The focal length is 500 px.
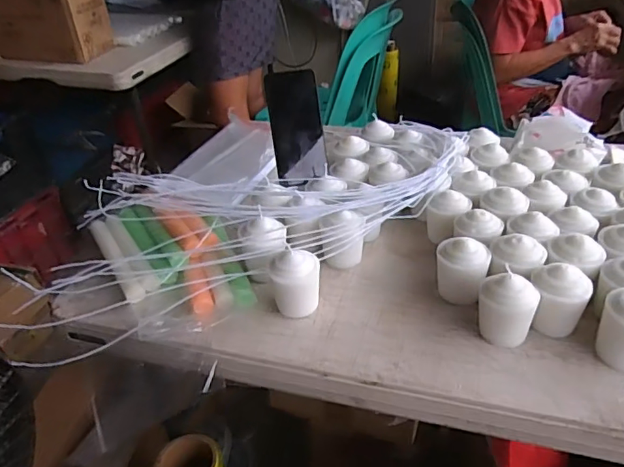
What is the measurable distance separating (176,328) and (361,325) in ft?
0.680

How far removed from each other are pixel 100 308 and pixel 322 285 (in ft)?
0.886

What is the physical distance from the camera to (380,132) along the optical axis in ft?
2.746

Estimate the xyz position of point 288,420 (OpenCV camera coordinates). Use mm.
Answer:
(-60, 475, 1267)

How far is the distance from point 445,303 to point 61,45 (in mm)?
1347

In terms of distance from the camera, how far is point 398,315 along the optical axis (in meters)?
0.564

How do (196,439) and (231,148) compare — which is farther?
(231,148)

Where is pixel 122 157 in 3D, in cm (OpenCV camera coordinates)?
(-63.1, -25.3, 166.1)

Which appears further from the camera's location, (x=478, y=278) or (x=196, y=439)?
(x=196, y=439)

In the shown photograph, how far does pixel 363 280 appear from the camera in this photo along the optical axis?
62.5 cm

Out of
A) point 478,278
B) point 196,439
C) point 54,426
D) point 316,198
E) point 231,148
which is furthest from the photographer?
point 54,426

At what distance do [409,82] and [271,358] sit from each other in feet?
6.696

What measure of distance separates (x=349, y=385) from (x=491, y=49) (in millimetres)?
1241

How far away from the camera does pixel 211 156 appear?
823 millimetres

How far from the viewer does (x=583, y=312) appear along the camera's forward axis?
0.521 metres

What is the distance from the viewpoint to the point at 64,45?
1410 mm

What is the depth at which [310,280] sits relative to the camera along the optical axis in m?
0.559

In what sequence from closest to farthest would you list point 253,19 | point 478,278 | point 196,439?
point 478,278 < point 196,439 < point 253,19

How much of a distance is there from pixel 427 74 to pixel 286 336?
1986mm

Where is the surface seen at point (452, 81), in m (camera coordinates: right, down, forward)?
(0.557, -0.604, 1.979)

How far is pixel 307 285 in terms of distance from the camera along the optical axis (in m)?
0.556

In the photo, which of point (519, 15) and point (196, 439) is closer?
point (196, 439)

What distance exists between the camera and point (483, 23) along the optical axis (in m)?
1.422
